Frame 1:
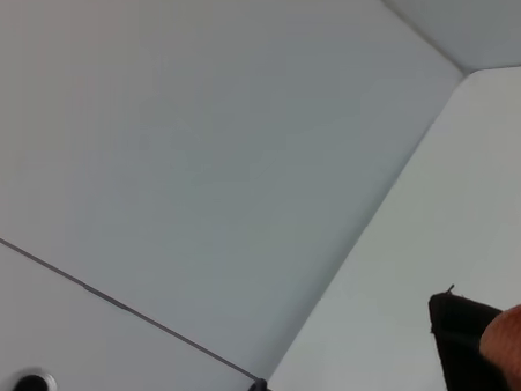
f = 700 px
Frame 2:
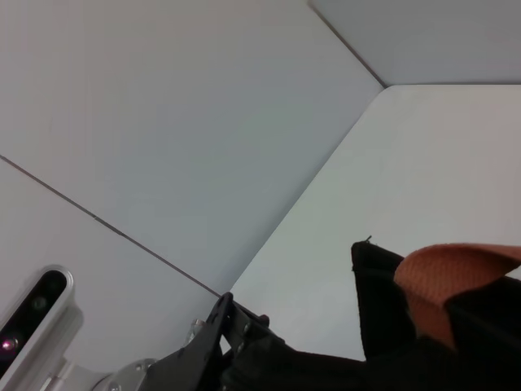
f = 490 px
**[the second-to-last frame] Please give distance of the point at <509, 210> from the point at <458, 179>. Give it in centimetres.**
approx. 9cm

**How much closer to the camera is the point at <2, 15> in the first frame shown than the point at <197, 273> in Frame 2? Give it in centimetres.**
11cm

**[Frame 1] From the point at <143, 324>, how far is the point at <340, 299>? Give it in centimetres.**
approx. 20cm

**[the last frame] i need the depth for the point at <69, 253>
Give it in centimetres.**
approx. 65cm

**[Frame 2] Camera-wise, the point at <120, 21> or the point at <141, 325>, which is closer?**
the point at <120, 21>

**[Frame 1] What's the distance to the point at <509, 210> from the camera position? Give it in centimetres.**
approx. 56cm

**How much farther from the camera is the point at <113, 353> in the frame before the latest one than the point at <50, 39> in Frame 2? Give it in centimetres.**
13cm

